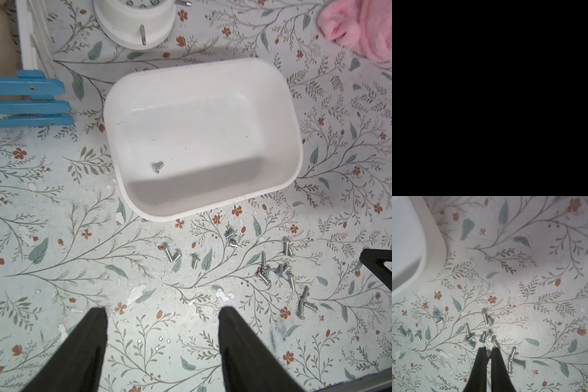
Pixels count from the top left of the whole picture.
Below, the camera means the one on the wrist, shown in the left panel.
Relative to the camera, the surface at (356,234) sits at a depth of 0.41 m.
The 3D distance between the tabletop at (4,203) and the box at (207,136) comes to 0.28 m.
The tabletop at (4,203) is at a depth of 0.24 m.
Of the box at (207,136) and the surface at (9,209), the one in front from the camera's view is the surface at (9,209).
The surface at (147,257) has a depth from the camera of 0.30 m.
Between the surface at (321,118) and the surface at (164,185), the one that lies farther from the camera is the surface at (321,118).
The distance of the surface at (164,185) from the surface at (356,234) is about 0.34 m.
